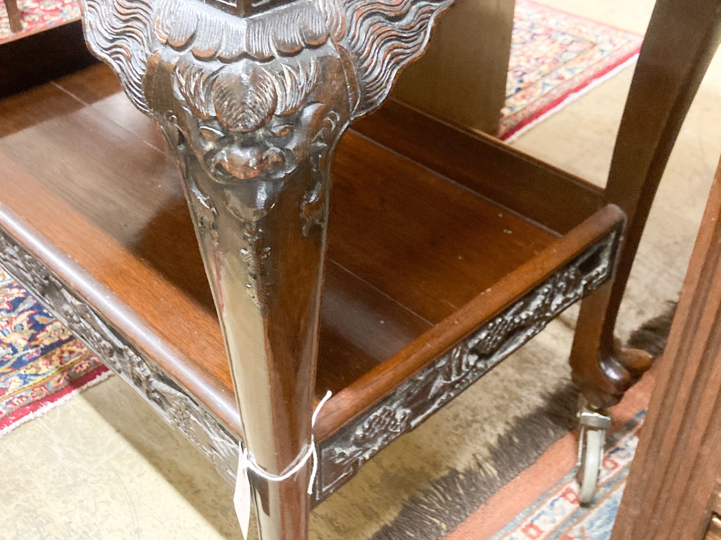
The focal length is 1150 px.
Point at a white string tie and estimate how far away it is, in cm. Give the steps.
Position in the image: (256, 469)
Edge pixels: (234, 506), (331, 395)
Size in pixels = √((331 − 234)² + (506 − 395)²) = 147 px
Actual size ≈ 11.6 cm
Distance from the camera = focal length × actual size ÷ size in pixels = 1150 × 11.6 ÷ 147 = 90.7 cm
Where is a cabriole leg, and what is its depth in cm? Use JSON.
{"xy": [264, 233], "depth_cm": 72.2}
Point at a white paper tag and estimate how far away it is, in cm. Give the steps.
Position in the image: (243, 493)
Edge pixels: (241, 446), (244, 539)
Size in pixels = √((244 − 241)² + (539 − 446)²) = 93 px
Actual size ≈ 7.4 cm
Distance from the camera = focal length × actual size ÷ size in pixels = 1150 × 7.4 ÷ 93 = 91.5 cm
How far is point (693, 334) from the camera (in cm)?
82.3
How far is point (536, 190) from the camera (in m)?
1.202
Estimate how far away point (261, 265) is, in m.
0.735
